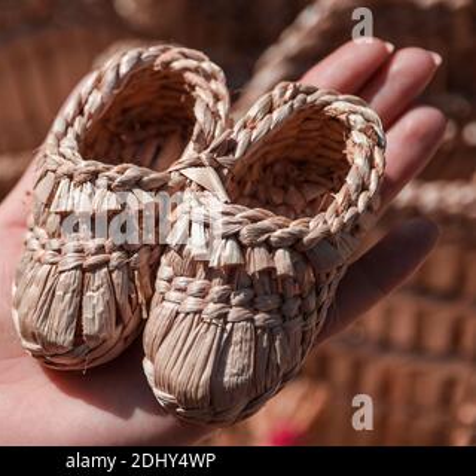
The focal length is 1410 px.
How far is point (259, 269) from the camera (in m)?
0.348
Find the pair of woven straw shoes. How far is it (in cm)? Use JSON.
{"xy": [192, 229], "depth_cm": 35.3}
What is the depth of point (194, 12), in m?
0.466
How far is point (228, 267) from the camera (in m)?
0.347
